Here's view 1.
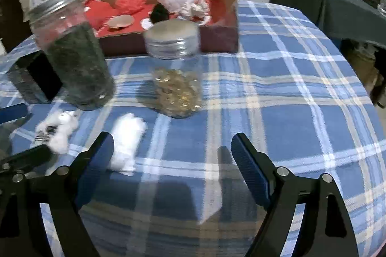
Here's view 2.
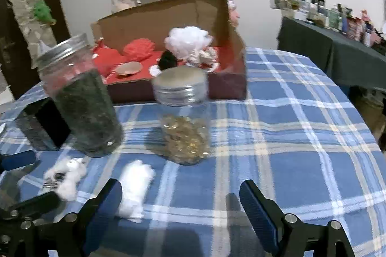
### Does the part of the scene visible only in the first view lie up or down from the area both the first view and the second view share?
Down.

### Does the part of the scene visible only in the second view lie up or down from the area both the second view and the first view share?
Up.

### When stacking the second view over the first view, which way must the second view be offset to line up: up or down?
Up.

